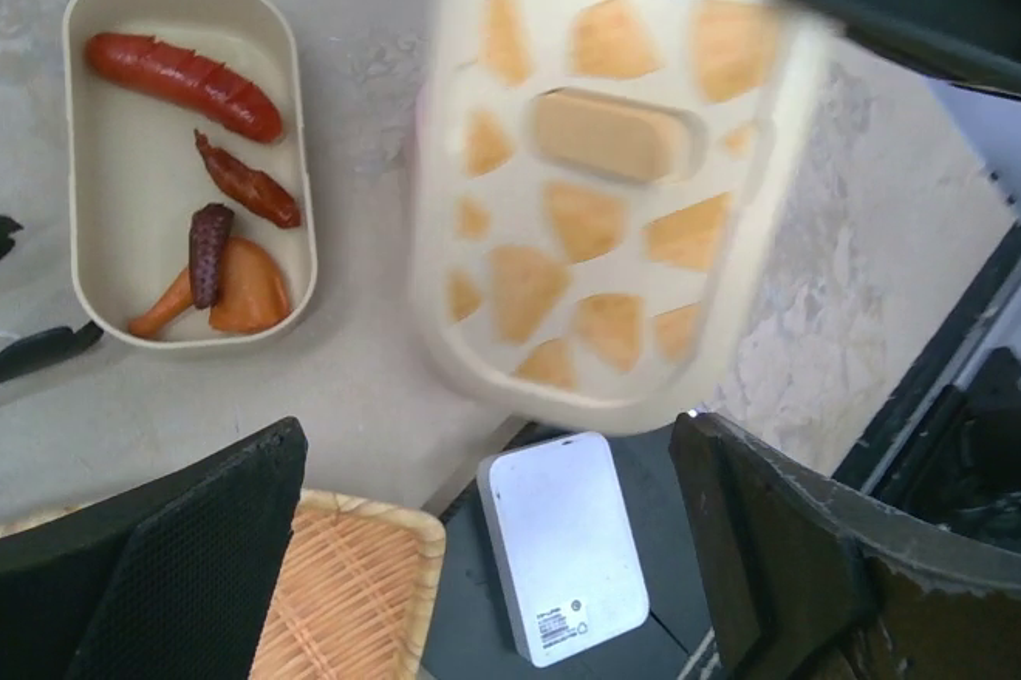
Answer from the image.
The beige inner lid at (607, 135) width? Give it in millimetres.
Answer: 20 millimetres
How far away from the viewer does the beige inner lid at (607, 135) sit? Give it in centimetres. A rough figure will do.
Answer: 18 centimetres
